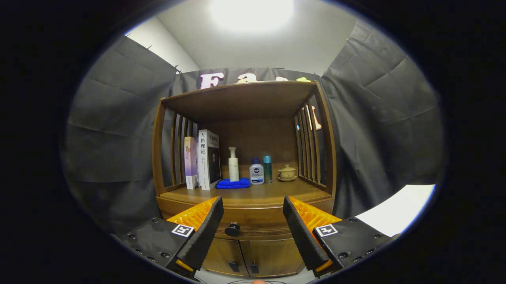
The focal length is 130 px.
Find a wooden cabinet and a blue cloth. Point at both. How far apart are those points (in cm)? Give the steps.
Wooden cabinet: pixel (245, 221), depth ~ 28.3 cm
Blue cloth: pixel (233, 183), depth ~ 48.5 cm
Gap across the image ~ 8.2 cm
Depth gap = 48.5 - 28.3 = 20.2 cm
Total distance = sqrt(gap across the image**2 + depth gap**2) = sqrt(8.2**2 + 20.2**2) = 21.8 cm
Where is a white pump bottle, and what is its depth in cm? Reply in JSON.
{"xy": [233, 165], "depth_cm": 54.8}
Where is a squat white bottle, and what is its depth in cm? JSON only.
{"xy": [257, 171], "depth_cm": 53.7}
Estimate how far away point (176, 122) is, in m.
0.469
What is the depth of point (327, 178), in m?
0.318
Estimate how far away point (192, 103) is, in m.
0.426
